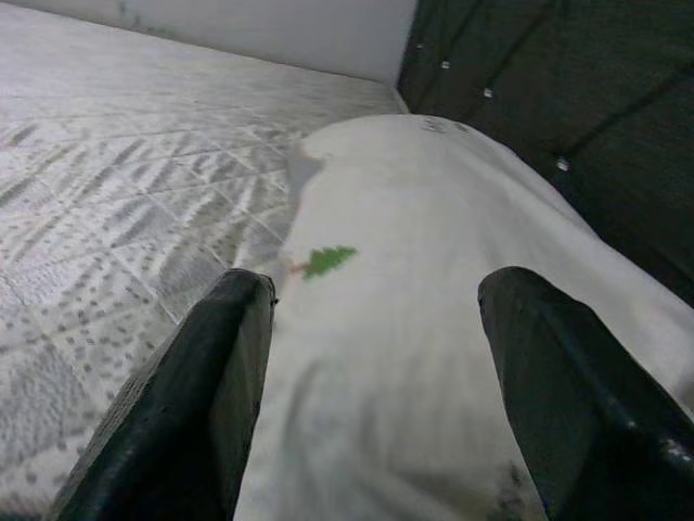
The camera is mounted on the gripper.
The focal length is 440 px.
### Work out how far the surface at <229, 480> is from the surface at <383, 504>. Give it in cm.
The distance is about 25.4 cm.

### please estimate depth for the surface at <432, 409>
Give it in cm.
Approximately 27.8 cm.

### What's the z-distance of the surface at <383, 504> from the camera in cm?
Maybe 28.7 cm.

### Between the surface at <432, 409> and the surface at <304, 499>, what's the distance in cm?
approx 10.0 cm

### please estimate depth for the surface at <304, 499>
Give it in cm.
About 28.1 cm.

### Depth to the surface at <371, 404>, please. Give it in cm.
It's about 28.2 cm away.

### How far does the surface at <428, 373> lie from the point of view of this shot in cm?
The camera is 28.3 cm from the surface at <428, 373>.

